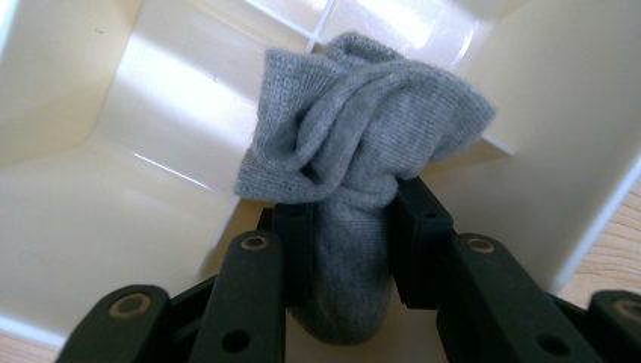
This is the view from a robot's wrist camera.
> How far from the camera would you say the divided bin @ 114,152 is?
The divided bin @ 114,152 sits about 11.9 centimetres away.
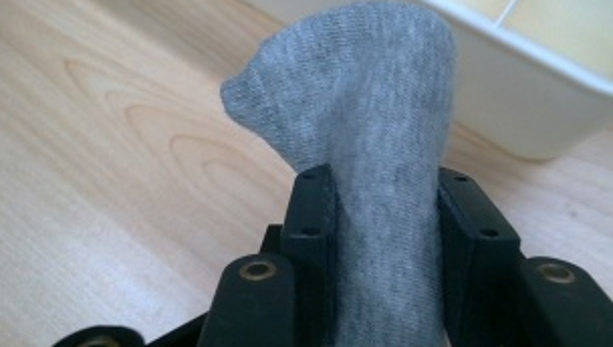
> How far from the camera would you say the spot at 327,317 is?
The spot at 327,317 sits about 7.8 centimetres away.
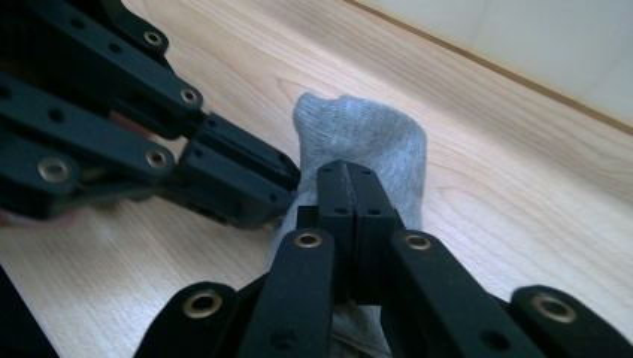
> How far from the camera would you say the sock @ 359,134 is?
The sock @ 359,134 sits about 9.0 centimetres away.
